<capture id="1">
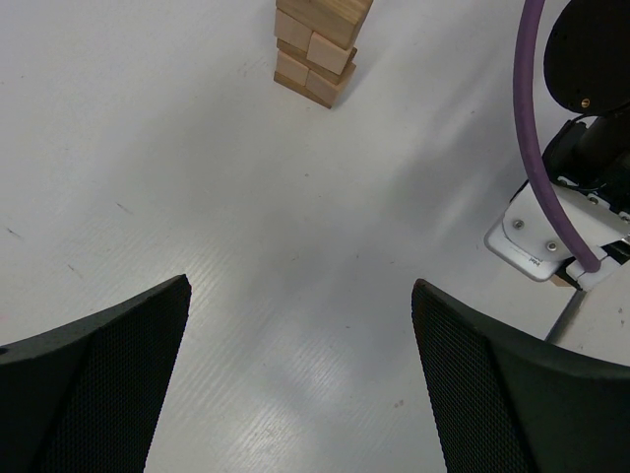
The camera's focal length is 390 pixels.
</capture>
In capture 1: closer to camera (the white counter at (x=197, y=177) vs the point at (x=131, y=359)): the point at (x=131, y=359)
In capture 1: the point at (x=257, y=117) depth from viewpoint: 353 millimetres
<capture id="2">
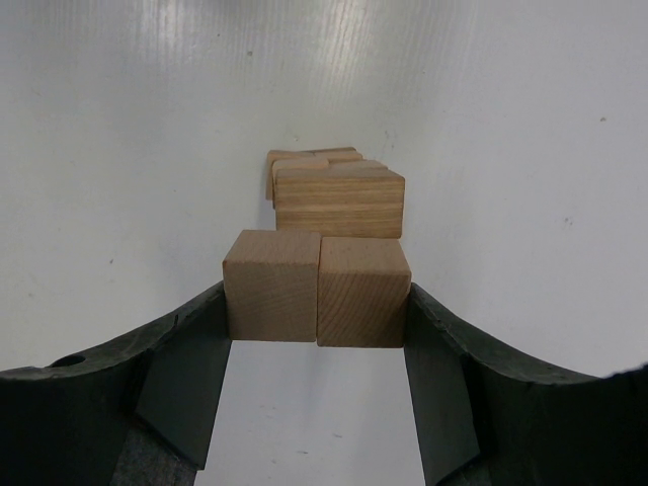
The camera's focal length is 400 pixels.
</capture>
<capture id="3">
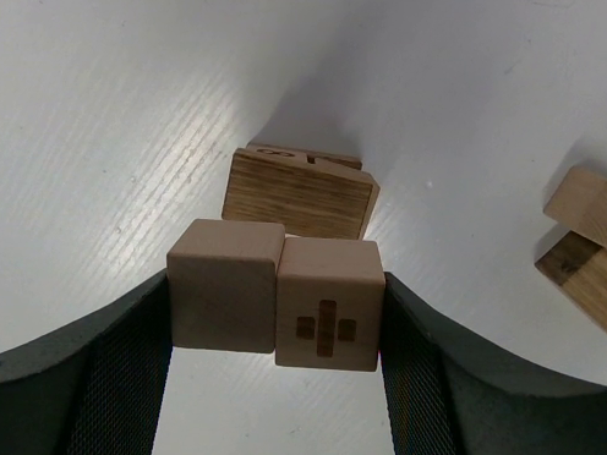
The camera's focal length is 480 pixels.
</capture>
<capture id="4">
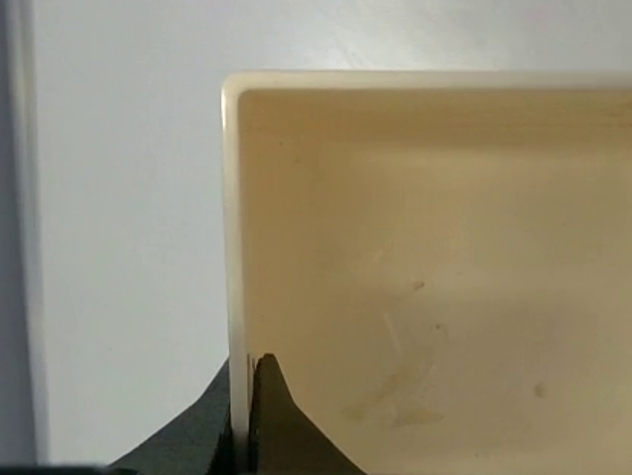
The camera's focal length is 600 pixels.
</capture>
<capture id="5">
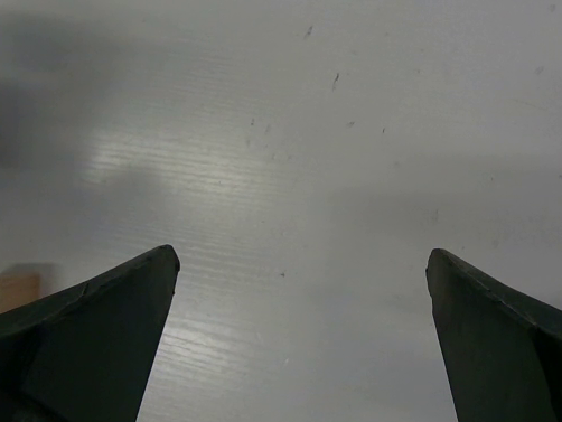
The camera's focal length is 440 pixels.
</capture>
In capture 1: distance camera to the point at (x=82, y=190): 324 millimetres
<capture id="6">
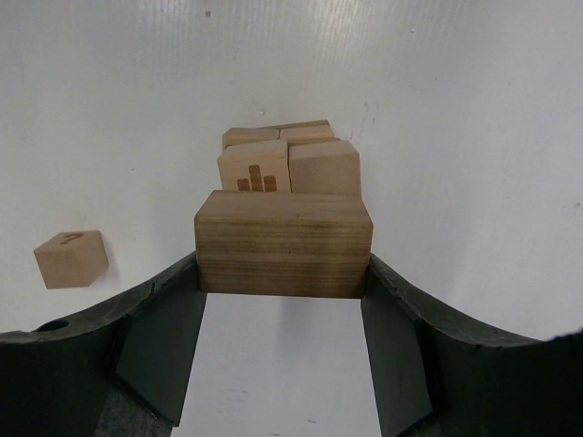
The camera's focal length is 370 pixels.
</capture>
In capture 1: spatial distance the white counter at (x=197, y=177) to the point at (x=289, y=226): 92 millimetres
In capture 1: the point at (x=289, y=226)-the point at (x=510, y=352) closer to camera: the point at (x=510, y=352)
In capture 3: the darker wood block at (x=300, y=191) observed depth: 201 millimetres
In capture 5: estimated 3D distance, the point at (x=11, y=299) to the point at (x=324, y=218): 189 millimetres
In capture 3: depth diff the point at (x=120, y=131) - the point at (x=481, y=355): 166 millimetres
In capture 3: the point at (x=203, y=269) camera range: 131 millimetres
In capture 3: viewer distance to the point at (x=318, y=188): 201 millimetres
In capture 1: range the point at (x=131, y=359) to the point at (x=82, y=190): 275 millimetres
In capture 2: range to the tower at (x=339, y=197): 182 millimetres
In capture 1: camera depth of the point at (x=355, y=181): 361 millimetres
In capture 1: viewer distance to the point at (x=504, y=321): 371 millimetres
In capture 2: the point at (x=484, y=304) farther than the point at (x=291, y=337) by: 202 millimetres
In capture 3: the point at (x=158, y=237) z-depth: 269 millimetres
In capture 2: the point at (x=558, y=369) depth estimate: 72 millimetres
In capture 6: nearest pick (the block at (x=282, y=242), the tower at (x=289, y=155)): the block
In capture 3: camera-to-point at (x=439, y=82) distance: 245 millimetres
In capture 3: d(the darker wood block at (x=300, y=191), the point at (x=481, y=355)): 128 millimetres
